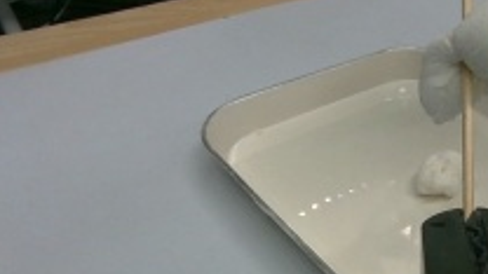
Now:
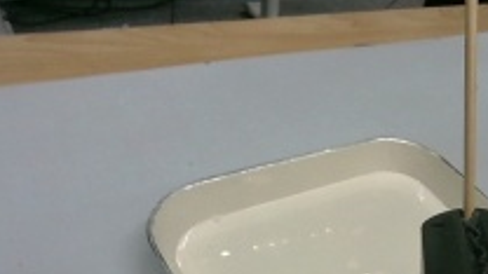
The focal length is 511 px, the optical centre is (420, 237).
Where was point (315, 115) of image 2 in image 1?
[331, 44]
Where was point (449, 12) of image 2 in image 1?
out of view
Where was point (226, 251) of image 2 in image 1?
[273, 154]
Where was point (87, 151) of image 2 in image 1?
[141, 96]
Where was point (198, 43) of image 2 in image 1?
[215, 7]
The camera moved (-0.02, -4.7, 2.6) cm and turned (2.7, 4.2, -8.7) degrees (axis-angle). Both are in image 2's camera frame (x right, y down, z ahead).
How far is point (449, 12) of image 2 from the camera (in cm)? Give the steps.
In image 1: out of view, so can't triangulate
Depth: about 54.0 cm
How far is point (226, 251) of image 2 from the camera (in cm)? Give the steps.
In image 1: (273, 154)
Lens distortion: small
Corrected for the turn = (273, 154) rotated by (-2.7, -4.2, 8.7) degrees = (246, 152)
Shift in y = 152 - 251 = -99 px
Pixels from centre = 152 - 237 = -85 px
Depth = (focal length * move down - pixels from centre * move ahead) / shift = (511 * (-4.7) - (-85) * 2.6) / (-99) = (-2401.7 - (-221)) / (-99) = -2180.7 / (-99) = 22.0 cm
